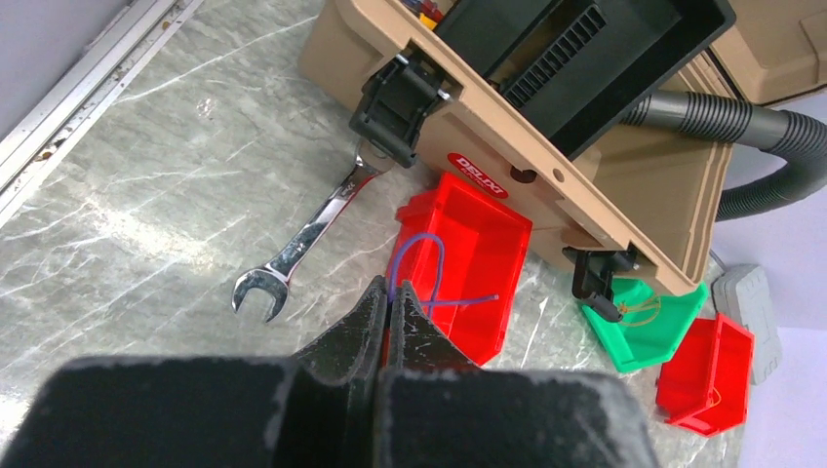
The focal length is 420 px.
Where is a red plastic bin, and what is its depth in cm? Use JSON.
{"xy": [701, 397], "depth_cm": 60.9}
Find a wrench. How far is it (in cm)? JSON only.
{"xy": [268, 277], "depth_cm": 37.8}
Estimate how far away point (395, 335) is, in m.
0.092
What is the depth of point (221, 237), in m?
0.366
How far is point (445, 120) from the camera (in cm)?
36.3
